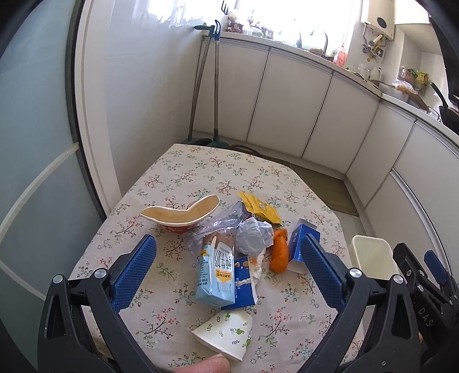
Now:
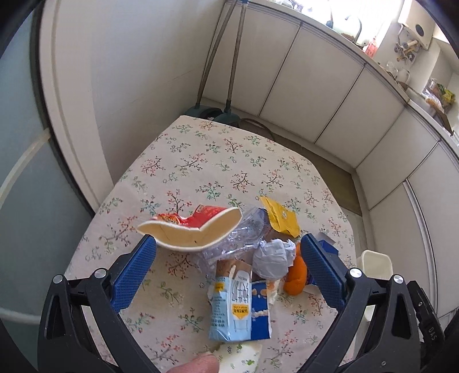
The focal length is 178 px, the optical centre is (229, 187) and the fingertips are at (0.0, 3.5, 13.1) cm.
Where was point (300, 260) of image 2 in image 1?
[280, 240]
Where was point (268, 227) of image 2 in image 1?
[247, 215]
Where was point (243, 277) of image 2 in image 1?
[225, 249]
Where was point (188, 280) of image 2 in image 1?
[182, 261]
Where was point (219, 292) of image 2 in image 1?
[203, 256]
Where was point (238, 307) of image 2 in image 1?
[221, 272]
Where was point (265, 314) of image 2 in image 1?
[248, 281]
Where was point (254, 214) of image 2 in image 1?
[236, 208]
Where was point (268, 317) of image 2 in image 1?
[252, 285]
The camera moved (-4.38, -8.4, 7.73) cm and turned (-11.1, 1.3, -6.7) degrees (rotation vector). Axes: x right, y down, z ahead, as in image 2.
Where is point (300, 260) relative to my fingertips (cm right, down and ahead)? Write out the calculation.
Same point in image 1: (280, 240)
Lens distortion: too large to triangulate
Estimated depth ≈ 29.1 cm
Right of the camera ≈ 13.2 cm
Down from the camera ≈ 13.6 cm
Offset = (right, down, depth) - fingertips = (13.2, 13.6, 29.1) - (0.0, 3.5, 13.1) = (13.2, 10.1, 16.0) cm
Between the fingers? no
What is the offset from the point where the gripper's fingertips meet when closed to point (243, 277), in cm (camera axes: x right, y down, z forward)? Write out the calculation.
Same point in image 1: (225, 249)
Lens distortion: too large to triangulate
Estimated depth ≈ 23.5 cm
Right of the camera ≈ 2.0 cm
Down from the camera ≈ 13.1 cm
Offset = (right, down, depth) - fingertips = (2.0, 13.1, 23.5) - (0.0, 3.5, 13.1) = (2.0, 9.6, 10.4) cm
Between the fingers? no
